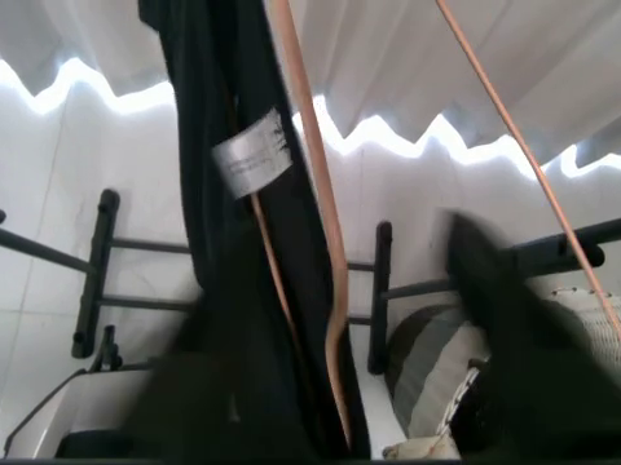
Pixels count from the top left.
How far away does the surface at (9, 27) sit from the point where this was shot? Reply in plain English.
The range from the camera to the surface at (9, 27) is 0.847 m.
The surface at (360, 274) is how far from the camera? Reply in plain English.
The surface at (360, 274) appears at a camera distance of 1.078 m.
Which sits in front relative to the camera, the surface at (450, 66) or the surface at (506, 229)? Reply in plain English.
Of the surface at (450, 66) and the surface at (506, 229), the camera is closer to the surface at (450, 66).
Next, the distance between the surface at (494, 176) and the surface at (450, 66). Reply in plain English.
Measured in 3D, the distance from the surface at (494, 176) to the surface at (450, 66) is 0.467 m.
Need depth of the surface at (43, 43) from the camera. Reply in plain English.
The estimated depth of the surface at (43, 43) from the camera is 0.921 m.
Kindly provide the distance between the surface at (506, 229) and the surface at (360, 274). Reply in plain English.
The surface at (360, 274) lies at a distance from the surface at (506, 229) of about 0.459 m.
